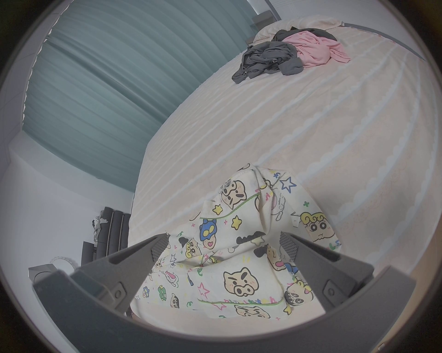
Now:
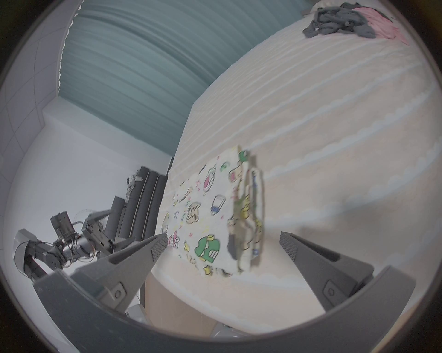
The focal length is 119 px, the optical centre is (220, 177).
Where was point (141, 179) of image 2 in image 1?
[106, 221]
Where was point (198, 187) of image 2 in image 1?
hidden
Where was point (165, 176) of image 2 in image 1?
[129, 214]
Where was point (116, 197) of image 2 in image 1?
[84, 242]
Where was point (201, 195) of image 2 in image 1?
hidden
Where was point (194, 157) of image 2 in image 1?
[146, 213]
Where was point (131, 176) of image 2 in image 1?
[96, 218]
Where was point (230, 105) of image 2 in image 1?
[168, 164]
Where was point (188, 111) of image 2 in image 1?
[144, 148]
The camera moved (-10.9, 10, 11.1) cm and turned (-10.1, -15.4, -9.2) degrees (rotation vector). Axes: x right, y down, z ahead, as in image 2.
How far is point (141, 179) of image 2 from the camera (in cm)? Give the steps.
In image 1: (106, 221)
Lens distortion: too large to triangulate
Depth by eye ≈ 169.8 cm
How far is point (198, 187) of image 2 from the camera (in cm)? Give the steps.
In image 1: hidden, so can't triangulate
Depth by eye ≈ 27.0 cm
